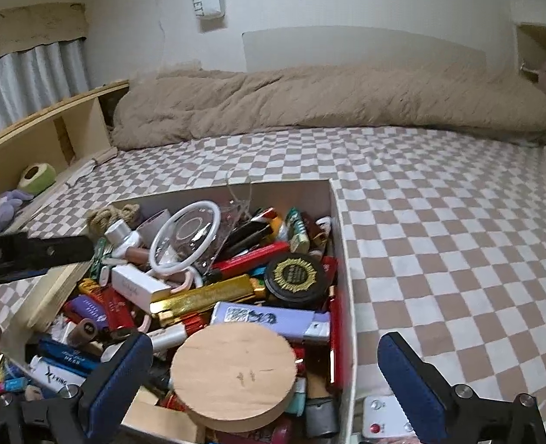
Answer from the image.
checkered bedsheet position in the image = 459,241
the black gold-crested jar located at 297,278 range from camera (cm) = 19.3
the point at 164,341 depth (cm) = 15.1
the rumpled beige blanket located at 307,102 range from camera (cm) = 85.5
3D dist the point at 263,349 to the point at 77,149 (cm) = 131.1
